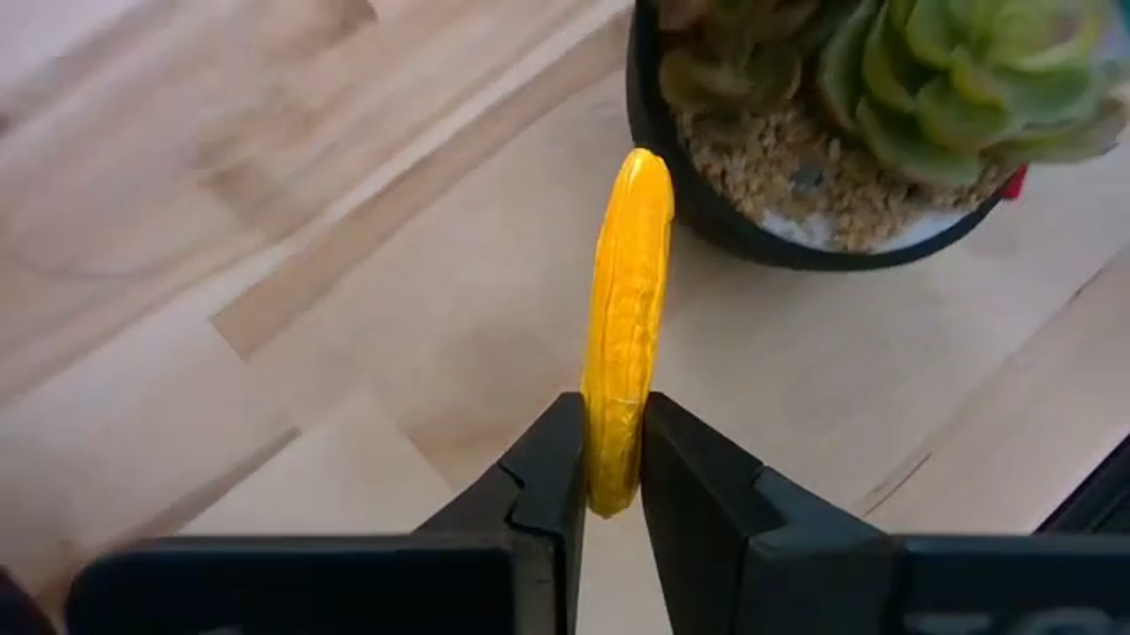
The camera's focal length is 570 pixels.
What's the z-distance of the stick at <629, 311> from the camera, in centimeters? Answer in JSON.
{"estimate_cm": 9.8}

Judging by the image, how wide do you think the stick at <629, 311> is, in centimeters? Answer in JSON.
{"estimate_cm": 1.2}

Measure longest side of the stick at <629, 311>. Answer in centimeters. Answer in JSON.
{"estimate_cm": 6.5}

